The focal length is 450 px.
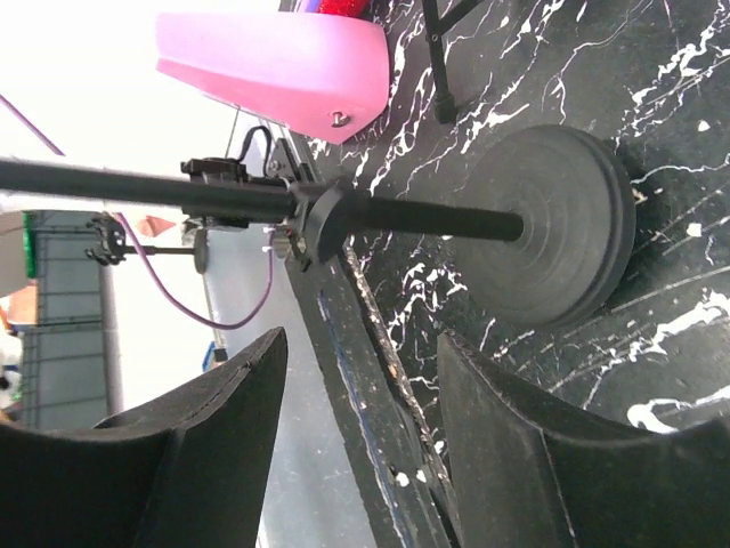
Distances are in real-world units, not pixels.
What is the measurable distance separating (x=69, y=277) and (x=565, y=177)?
8.922 ft

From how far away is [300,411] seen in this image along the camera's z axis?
0.62 m

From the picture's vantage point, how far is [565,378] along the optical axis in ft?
0.91

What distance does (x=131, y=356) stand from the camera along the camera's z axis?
7.563ft

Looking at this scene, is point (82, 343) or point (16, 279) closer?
point (16, 279)

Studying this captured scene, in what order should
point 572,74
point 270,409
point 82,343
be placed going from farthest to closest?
point 82,343 > point 572,74 > point 270,409

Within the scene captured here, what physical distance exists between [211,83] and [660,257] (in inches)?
14.07

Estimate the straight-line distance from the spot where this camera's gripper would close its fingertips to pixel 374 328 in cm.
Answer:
32.0

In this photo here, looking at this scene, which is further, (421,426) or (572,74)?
(421,426)

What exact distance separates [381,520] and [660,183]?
39.8 cm

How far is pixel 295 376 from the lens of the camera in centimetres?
63.1

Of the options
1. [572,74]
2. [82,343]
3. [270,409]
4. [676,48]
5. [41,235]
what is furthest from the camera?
[41,235]

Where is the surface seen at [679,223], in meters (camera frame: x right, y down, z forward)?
(0.156, -0.028, 0.220)

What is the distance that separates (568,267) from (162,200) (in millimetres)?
193

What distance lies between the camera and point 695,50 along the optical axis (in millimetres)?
212

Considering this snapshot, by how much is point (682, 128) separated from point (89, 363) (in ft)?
8.34

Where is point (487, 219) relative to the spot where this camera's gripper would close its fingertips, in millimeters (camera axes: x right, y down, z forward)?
(61, -49, 70)

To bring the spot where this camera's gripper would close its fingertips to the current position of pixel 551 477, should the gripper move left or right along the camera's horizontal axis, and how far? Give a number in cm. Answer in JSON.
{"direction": "right", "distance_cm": 2.6}

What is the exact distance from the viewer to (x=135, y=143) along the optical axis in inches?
31.49

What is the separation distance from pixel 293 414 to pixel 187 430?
60.6 cm

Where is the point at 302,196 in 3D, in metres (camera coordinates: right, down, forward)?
(-0.023, -0.030, 0.167)

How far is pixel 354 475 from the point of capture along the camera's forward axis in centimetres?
50.1

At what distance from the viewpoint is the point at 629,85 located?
23.8 centimetres

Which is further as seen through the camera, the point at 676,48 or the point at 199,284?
the point at 199,284

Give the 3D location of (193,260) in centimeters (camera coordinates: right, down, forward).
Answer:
(-42.5, -4.4, 110.0)

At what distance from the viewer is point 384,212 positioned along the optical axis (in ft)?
0.59

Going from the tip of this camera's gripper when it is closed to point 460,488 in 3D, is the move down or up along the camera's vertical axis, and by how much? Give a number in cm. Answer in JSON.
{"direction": "down", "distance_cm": 3.3}
